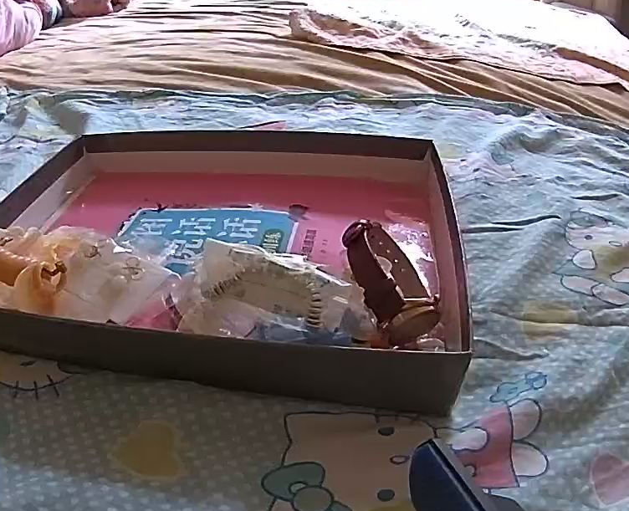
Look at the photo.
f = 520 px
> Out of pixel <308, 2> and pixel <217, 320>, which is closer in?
pixel <217, 320>
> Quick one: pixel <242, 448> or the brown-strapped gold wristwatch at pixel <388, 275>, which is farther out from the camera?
the brown-strapped gold wristwatch at pixel <388, 275>
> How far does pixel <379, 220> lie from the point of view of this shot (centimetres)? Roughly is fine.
36 cm
